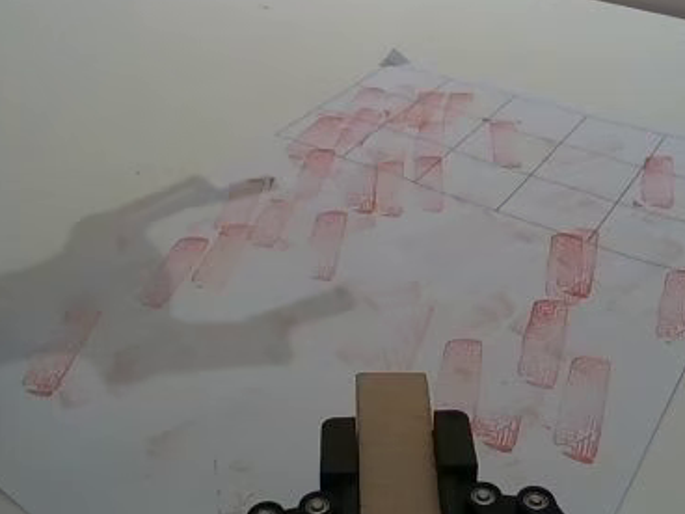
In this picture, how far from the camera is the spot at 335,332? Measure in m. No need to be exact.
0.24
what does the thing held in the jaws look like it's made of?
wood, by the look of it
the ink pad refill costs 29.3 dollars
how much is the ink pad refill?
29.3 dollars
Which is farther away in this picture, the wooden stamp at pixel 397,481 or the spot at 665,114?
spot at 665,114
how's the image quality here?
it's a bit soft and grainy, with fairly dull lighting.
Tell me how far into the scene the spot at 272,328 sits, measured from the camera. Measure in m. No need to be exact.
0.24
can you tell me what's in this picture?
a black gripper is holding a pale block over a sheet of white paper with a partial grid and lots of smudgy red marks, with a shadow falling across the left side.
